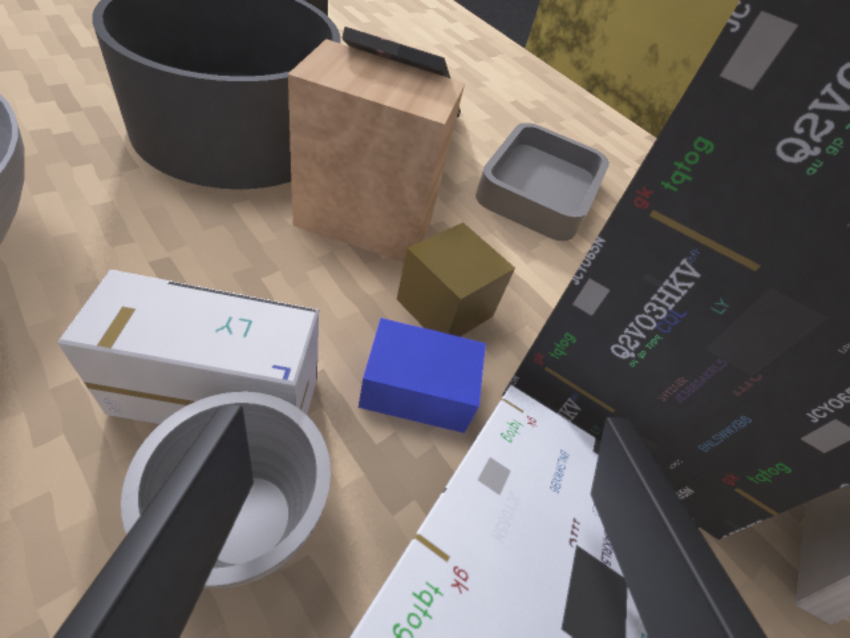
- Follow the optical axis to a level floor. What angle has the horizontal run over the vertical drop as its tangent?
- Roughly 40 deg.
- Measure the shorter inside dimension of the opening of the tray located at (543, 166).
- Roughly 5 centimetres.
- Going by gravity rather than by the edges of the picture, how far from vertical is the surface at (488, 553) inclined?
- Roughly 63 deg.
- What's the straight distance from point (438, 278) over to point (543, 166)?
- Roughly 15 centimetres.
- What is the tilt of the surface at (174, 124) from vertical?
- Roughly 0 deg.
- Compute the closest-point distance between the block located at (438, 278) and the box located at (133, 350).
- Roughly 5 centimetres.
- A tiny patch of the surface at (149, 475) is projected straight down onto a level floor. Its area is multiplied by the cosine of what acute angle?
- Roughly 83 deg.
